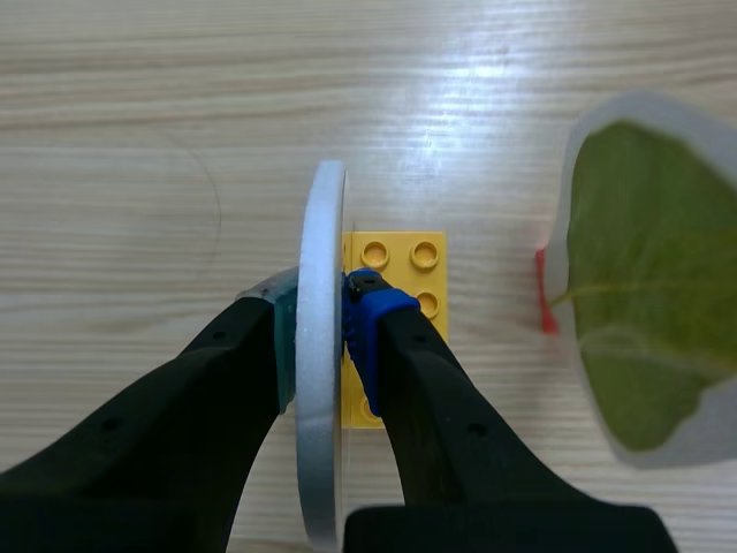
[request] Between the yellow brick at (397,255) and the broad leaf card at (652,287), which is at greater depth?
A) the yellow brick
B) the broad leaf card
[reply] A
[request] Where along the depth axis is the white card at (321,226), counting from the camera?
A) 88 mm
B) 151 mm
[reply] A
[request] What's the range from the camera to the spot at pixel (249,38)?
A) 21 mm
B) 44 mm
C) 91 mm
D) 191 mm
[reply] D
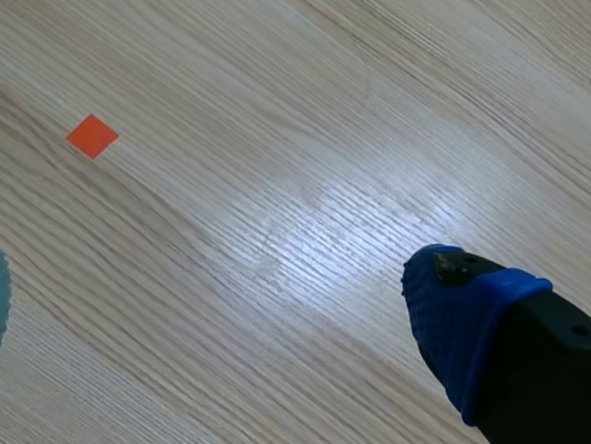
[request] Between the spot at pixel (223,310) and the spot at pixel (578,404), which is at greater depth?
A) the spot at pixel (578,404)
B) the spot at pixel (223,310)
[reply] B
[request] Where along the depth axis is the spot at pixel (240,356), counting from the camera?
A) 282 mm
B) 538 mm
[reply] A
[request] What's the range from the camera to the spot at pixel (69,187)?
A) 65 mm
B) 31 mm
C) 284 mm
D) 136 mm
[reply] C
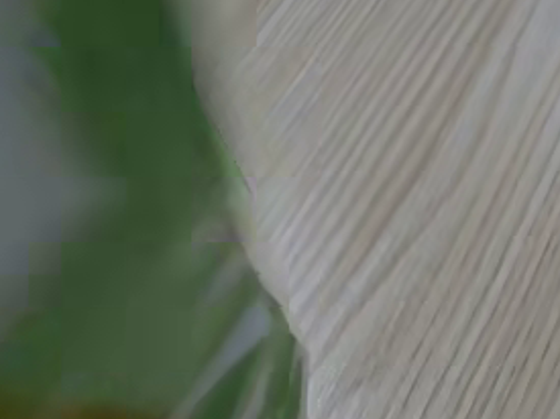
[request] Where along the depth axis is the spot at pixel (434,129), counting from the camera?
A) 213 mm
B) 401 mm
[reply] A
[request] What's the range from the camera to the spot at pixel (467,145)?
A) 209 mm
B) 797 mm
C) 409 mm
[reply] A
